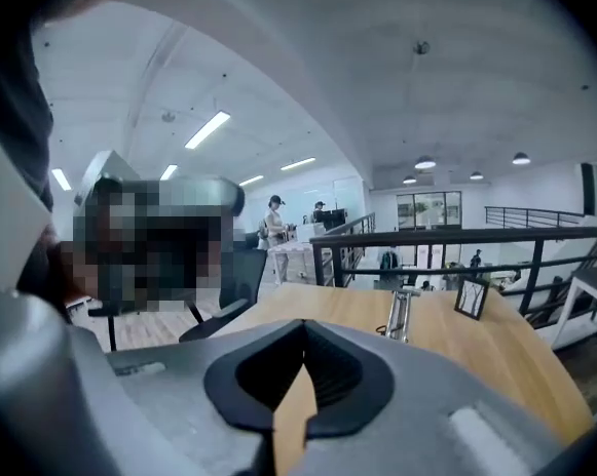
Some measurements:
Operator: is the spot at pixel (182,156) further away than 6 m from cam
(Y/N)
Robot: N
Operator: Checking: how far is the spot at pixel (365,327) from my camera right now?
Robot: 0.48 m
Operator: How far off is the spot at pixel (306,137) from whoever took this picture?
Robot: 4.07 m
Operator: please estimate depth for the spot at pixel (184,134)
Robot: 2.77 m
